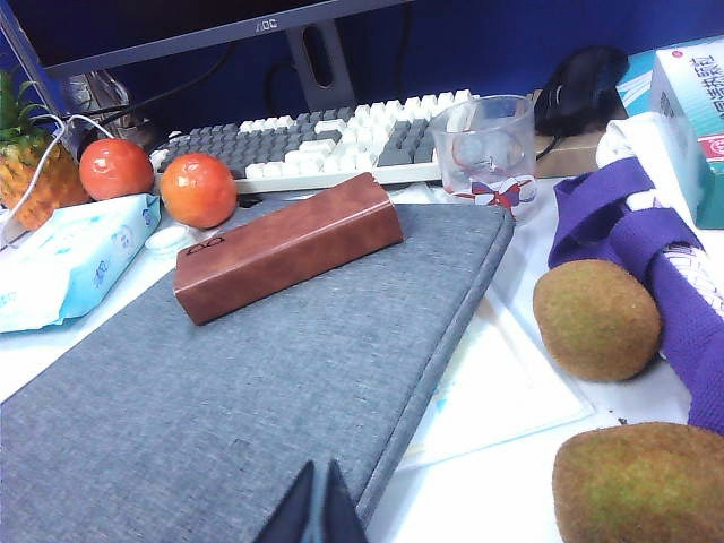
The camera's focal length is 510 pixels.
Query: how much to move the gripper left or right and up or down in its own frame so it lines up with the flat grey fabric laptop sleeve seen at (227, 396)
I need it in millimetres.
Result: It's 73 mm to the left and 131 mm down in the gripper's frame.
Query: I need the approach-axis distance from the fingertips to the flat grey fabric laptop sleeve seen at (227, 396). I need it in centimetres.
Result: Still 14.7 cm.
